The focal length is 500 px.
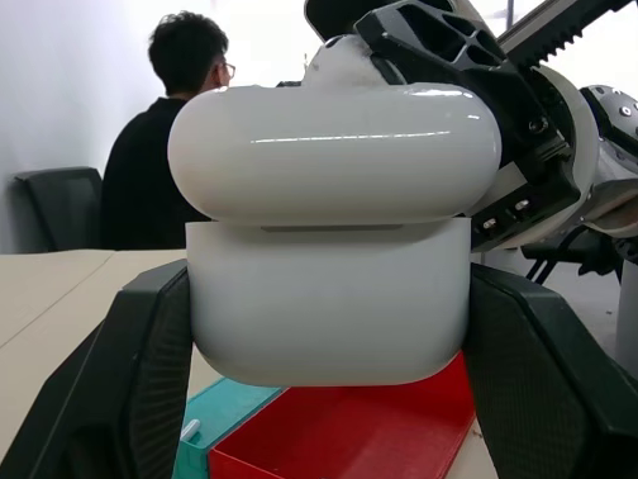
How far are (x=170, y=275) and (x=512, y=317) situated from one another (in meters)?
0.056

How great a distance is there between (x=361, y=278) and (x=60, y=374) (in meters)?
0.048

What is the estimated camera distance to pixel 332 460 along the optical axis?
0.259 metres

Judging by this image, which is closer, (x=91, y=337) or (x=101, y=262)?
(x=91, y=337)

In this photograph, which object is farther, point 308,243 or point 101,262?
point 101,262

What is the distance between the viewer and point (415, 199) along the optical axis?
0.077 meters

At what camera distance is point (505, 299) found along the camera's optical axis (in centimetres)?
7.9

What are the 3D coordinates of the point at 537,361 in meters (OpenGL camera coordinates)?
(0.029, -0.016, -0.068)

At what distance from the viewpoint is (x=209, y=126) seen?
0.076 meters

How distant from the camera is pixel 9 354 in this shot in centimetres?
39.1

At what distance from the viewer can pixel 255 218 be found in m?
0.079

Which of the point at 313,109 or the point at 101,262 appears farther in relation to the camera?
the point at 101,262

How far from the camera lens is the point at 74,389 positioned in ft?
0.201

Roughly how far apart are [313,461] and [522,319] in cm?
21.4

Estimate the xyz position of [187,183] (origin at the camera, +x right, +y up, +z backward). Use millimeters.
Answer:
(-21, 9, -78)

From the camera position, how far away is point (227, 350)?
86mm

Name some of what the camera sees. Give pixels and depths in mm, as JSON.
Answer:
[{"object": "white case", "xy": [329, 243], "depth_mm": 85}]
